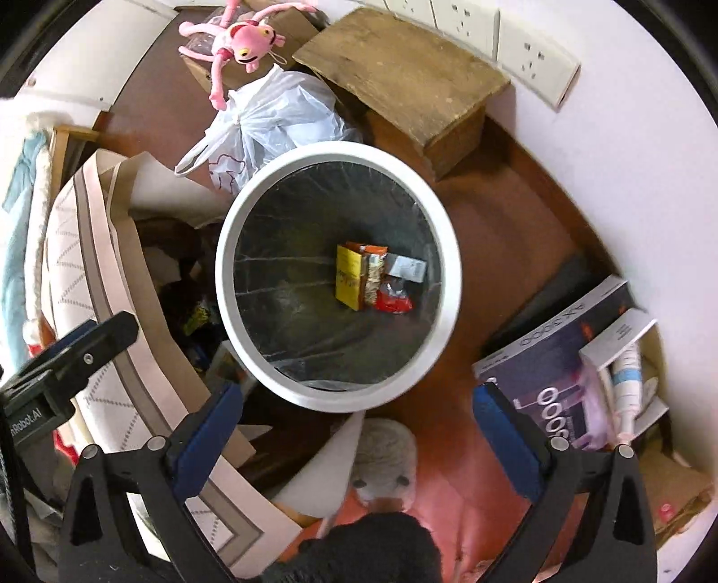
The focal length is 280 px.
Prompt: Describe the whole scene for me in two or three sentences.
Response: The camera looks down into a round, white-rimmed bin with a dark lining and a few colourful packets at the bottom. Around it on a reddish-brown floor are a wooden stool, a tied white plastic bag, a pink plush toy and some boxes. Black gripper arms with blue pads reach in from the lower edges, and power sockets line the wall at the top.

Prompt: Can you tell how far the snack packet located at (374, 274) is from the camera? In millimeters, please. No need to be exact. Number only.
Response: 426

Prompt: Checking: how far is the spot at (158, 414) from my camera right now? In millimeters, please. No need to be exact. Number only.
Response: 216

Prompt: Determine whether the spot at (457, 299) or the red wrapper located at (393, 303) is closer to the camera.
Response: spot at (457, 299)

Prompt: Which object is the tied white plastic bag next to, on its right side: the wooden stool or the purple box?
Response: The wooden stool

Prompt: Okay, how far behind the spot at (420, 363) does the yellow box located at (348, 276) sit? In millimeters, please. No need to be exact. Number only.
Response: 228

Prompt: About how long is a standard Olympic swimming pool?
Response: A standard Olympic swimming pool is 50 metres long.

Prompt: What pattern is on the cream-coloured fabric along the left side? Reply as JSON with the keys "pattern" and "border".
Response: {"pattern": "thin zigzag lines", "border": "brown and pale pink stripes"}

